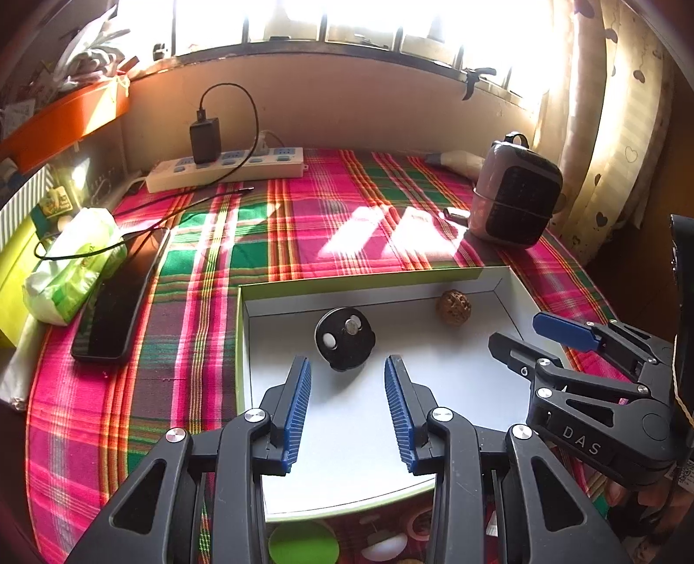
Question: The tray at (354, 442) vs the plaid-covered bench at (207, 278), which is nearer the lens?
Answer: The tray.

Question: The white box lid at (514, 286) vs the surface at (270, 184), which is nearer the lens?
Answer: The white box lid at (514, 286).

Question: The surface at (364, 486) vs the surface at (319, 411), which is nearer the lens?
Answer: The surface at (364, 486).

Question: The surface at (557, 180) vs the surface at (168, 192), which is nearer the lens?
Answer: The surface at (557, 180).

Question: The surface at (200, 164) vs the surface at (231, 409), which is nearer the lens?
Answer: The surface at (231, 409).

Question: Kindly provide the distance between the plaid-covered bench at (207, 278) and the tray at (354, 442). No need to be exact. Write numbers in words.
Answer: Seven inches.

